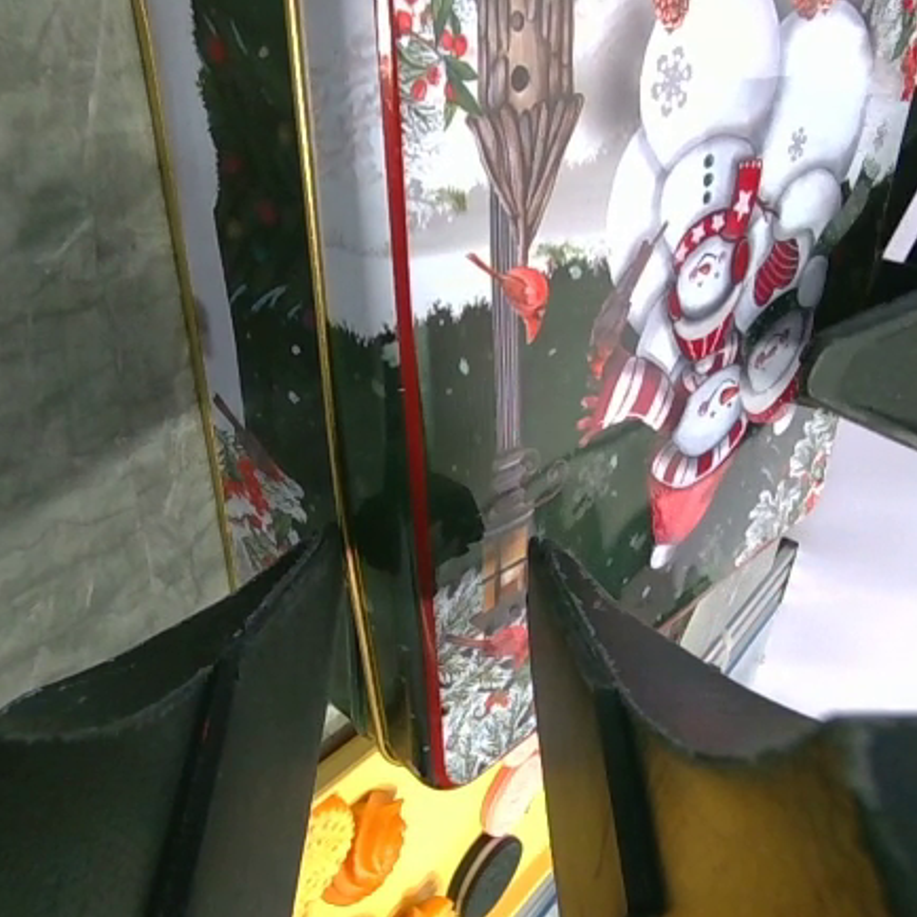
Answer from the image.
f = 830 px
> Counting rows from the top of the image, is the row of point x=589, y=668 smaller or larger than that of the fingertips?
larger
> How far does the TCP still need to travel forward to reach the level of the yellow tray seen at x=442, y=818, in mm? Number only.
21
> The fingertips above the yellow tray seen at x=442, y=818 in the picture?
yes
